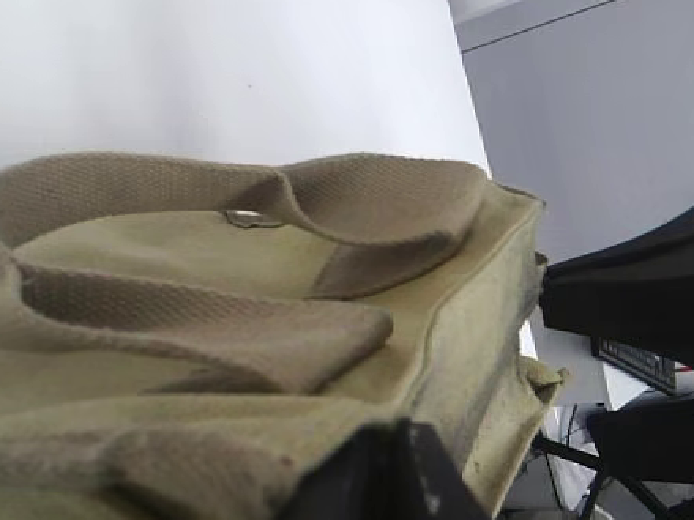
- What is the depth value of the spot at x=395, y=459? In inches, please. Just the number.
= 4.1
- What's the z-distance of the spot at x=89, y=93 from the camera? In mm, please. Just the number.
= 374
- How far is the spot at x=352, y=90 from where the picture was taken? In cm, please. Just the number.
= 56.7
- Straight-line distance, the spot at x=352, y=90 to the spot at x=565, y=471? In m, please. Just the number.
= 1.798
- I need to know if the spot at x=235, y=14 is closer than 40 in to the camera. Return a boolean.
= True
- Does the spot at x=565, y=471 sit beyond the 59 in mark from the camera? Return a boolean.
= True
